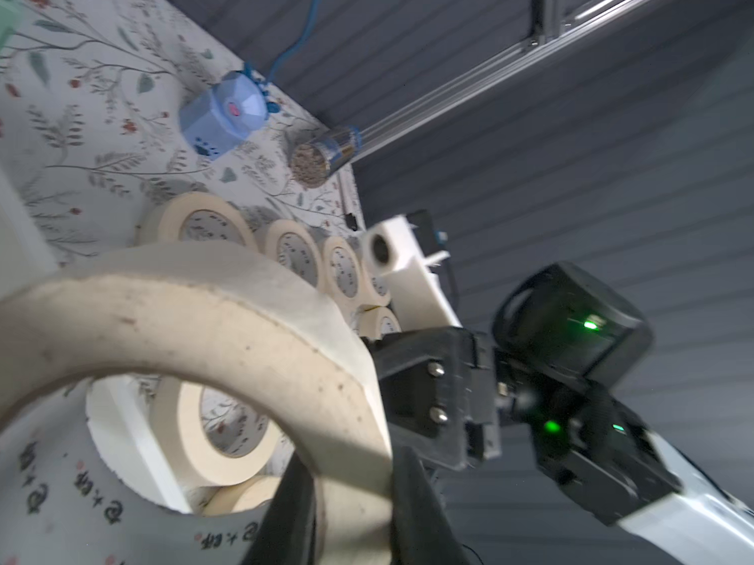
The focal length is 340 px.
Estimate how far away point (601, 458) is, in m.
0.220
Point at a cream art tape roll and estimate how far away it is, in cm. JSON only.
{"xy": [198, 217], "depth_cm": 33.6}
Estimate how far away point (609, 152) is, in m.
0.632
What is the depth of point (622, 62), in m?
0.629
